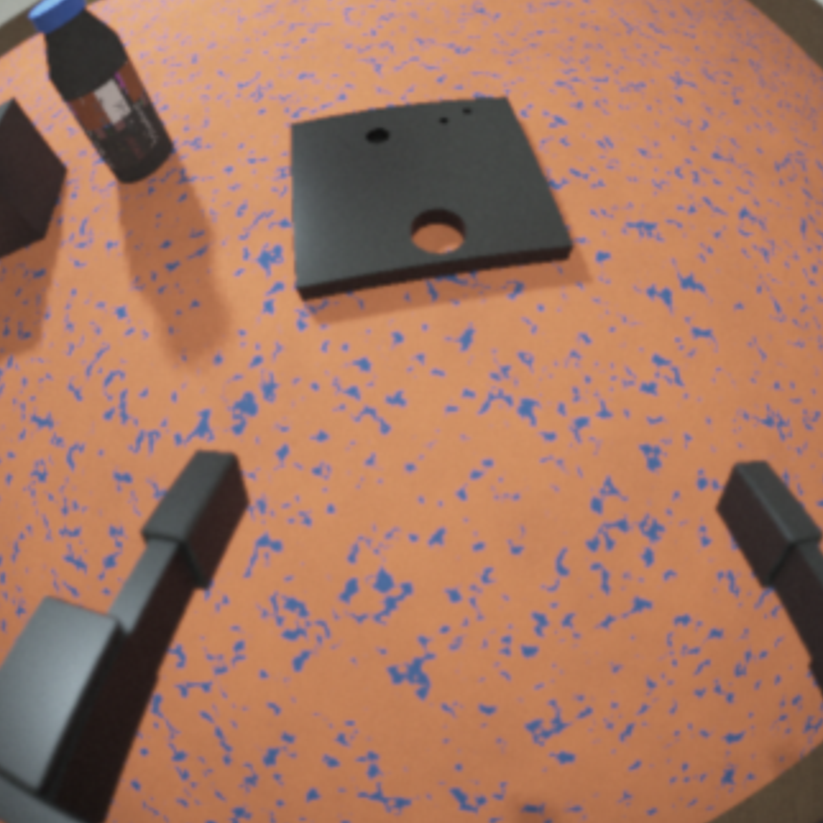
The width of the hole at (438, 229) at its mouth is 2.7 cm.
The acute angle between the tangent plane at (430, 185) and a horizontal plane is 0°.
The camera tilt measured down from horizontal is 74°.
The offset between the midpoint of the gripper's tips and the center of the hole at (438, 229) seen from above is 12.9 cm.
